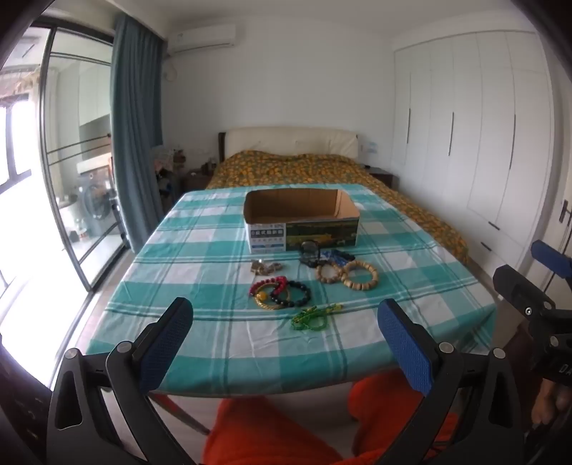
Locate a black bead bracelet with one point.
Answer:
(295, 295)

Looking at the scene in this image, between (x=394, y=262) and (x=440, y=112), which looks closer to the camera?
(x=394, y=262)

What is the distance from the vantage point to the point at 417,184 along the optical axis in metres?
2.36

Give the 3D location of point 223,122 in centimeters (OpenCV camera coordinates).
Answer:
(-74.2, -140.9, 238.4)

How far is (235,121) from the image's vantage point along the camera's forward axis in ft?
7.87

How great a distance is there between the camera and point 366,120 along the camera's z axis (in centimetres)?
254.9

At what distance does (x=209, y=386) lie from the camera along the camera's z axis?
0.24 meters

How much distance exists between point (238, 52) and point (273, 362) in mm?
2992

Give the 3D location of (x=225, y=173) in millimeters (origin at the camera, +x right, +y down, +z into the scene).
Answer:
(-622, -670, 2222)

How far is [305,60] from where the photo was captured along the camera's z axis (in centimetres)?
210.0

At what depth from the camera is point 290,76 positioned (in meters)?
2.19

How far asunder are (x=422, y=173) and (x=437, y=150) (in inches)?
15.96

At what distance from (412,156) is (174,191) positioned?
2.98 metres

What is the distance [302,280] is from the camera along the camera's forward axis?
0.45m

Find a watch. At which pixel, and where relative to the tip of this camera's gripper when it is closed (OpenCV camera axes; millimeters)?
(309,252), offset (62, 3, 397)

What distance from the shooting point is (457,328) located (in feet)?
0.98

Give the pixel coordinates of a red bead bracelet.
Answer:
[268, 284]

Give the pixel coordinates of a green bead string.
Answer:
(313, 317)

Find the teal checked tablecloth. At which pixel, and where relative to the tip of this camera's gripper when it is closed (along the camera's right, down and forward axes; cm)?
(215, 250), offset (-17.4, 0.1, 40.9)

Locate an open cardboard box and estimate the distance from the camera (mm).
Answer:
[302,222], 501 mm

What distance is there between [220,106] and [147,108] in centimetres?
91.2

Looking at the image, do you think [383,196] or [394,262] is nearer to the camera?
[394,262]

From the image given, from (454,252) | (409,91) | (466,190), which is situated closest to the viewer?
(454,252)
